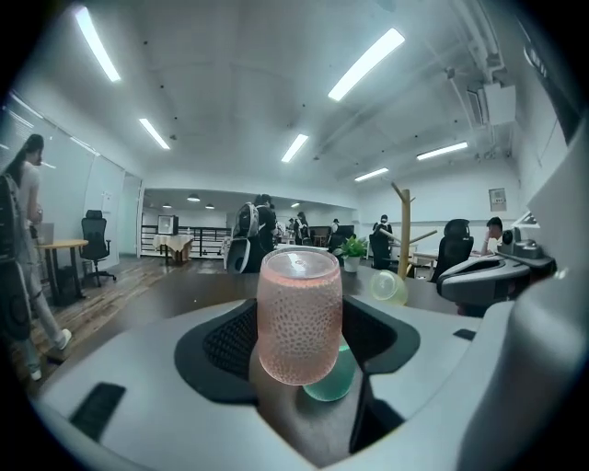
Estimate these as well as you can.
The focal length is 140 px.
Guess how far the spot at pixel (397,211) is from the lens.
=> 4529 millimeters
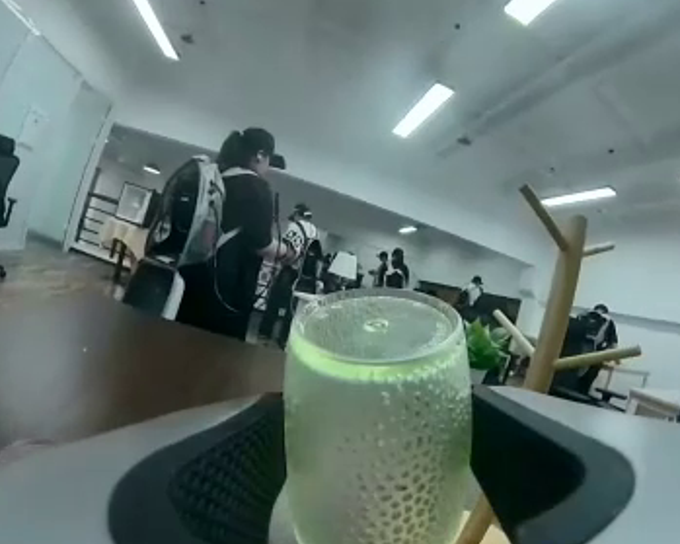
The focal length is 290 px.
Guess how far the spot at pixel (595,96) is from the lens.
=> 2233 millimeters
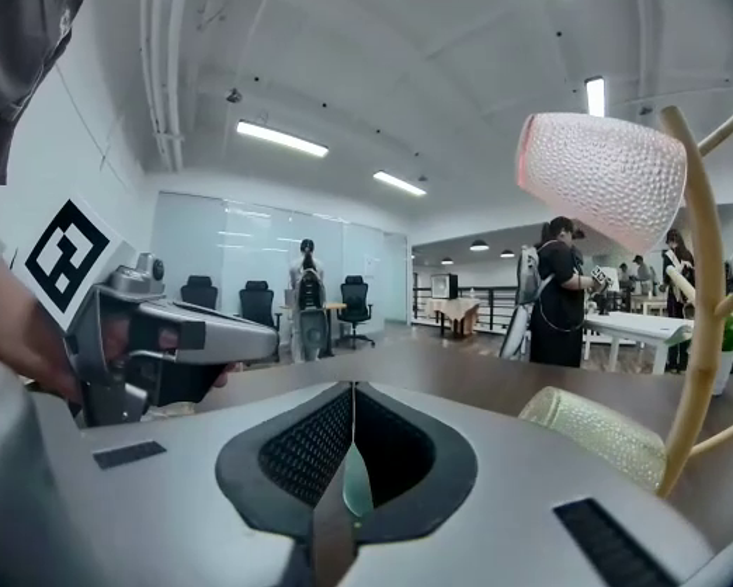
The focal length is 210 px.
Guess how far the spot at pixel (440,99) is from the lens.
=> 2301 millimeters
